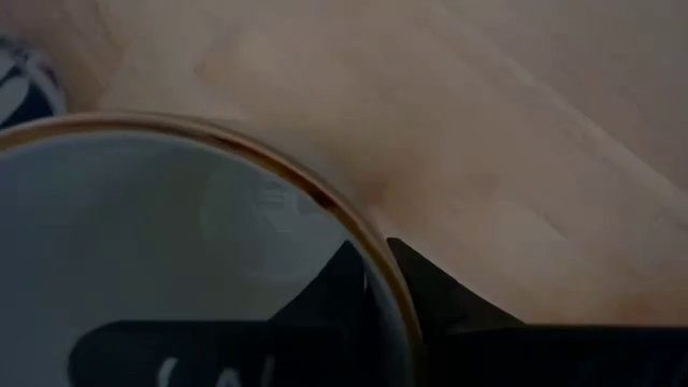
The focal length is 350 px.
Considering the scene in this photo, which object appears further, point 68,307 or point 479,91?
point 479,91

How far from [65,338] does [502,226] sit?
0.178 meters

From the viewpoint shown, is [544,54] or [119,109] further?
[119,109]

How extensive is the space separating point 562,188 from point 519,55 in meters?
0.065

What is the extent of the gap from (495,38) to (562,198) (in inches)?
3.18

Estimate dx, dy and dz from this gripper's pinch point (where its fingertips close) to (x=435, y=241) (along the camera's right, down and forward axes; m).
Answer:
(0.035, 0.003, 0.064)

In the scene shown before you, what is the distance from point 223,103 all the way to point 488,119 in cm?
12.8

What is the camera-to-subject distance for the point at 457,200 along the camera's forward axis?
0.555 ft

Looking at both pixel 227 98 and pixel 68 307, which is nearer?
pixel 68 307

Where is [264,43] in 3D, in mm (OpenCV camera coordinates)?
(-39, -73, 165)

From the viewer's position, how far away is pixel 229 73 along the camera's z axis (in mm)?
169

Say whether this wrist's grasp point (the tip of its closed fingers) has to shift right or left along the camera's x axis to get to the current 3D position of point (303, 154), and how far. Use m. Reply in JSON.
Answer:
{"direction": "left", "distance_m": 0.031}

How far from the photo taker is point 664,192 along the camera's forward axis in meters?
0.159

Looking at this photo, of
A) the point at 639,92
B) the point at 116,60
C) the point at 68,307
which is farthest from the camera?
the point at 116,60

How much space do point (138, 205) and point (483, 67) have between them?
15.0 cm

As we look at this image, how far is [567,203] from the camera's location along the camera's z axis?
0.164 metres

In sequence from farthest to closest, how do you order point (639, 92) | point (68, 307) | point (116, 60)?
point (116, 60), point (639, 92), point (68, 307)

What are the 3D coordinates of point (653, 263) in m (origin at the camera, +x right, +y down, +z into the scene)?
(0.147, 0.032, 0.165)

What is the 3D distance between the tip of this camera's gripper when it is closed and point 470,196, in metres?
0.079

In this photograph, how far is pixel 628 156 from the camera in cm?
15.8

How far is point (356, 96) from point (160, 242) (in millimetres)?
104

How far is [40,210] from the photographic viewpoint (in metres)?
0.096

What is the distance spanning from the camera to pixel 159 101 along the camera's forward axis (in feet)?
0.574

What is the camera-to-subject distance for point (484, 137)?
0.163 meters

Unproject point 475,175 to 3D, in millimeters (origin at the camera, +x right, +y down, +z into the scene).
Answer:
(62, -10, 166)

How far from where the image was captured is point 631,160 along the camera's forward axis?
0.519 feet

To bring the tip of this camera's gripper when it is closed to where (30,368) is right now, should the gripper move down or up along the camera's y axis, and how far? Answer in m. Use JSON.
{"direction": "down", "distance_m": 0.033}
